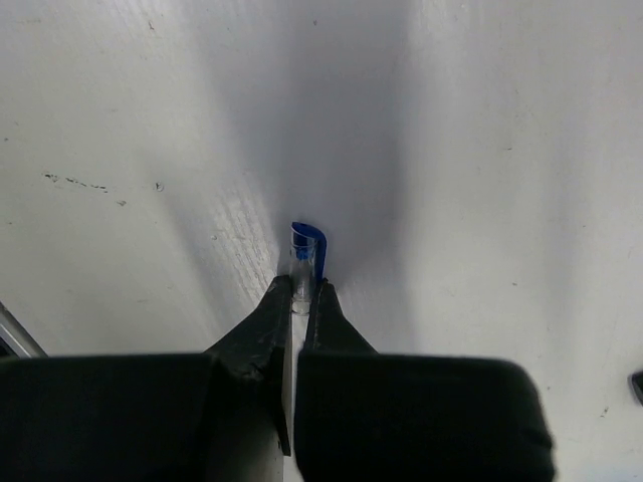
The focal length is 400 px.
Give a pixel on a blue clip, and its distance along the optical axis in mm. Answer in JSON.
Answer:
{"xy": [303, 256], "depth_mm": 130}

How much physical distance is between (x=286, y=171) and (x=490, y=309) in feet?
0.286

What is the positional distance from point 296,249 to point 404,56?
0.065 m

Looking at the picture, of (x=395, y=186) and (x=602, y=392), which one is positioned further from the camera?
(x=602, y=392)

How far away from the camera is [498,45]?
9.9 cm

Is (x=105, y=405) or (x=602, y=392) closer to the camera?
(x=105, y=405)

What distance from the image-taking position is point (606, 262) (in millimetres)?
128

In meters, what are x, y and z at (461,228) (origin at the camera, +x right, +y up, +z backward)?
(0.044, 0.005, -0.125)

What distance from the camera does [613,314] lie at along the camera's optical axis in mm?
139

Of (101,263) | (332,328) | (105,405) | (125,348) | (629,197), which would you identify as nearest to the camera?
(105,405)

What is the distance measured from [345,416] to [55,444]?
2.2 centimetres

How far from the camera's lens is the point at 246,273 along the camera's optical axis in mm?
139

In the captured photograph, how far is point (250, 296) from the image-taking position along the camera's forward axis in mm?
144

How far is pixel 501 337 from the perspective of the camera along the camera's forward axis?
14.7cm

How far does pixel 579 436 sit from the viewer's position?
0.173m

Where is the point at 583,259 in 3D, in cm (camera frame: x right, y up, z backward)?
(8.6, -0.5, -12.8)

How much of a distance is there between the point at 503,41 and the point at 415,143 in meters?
0.032

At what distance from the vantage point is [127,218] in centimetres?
13.1
